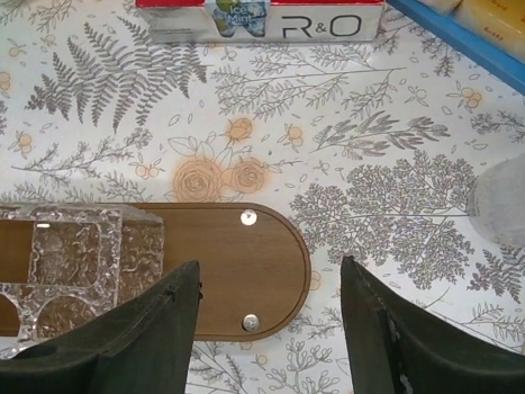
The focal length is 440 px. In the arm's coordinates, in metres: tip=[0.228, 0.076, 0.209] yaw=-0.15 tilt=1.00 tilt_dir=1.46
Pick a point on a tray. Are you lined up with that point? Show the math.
Tray: pixel (256, 265)
Spot straight below the gripper: (288, 270)
Gap right in the picture ≈ -0.023 m
Gap up in the picture ≈ 0.005 m
Picture right, in the arm's axes = (cos(yaw), sin(yaw)) = (cos(-0.15), sin(-0.15)) = (0.989, -0.149)
Picture up, in the arm's axes = (-sin(yaw), cos(yaw)) = (0.149, 0.989)
Move = gap right × picture right + gap up × picture up = -0.023 × (0.989, -0.149) + 0.005 × (0.149, 0.989) = (-0.022, 0.008) m
Goal = tip + move = (0.228, 0.076) + (-0.022, 0.008) = (0.206, 0.084) m
Distance to move = √((-0.022)² + 0.008²) = 0.023 m
Lined up (within 0.02 m)? 0.023 ≥ 0.02, so no
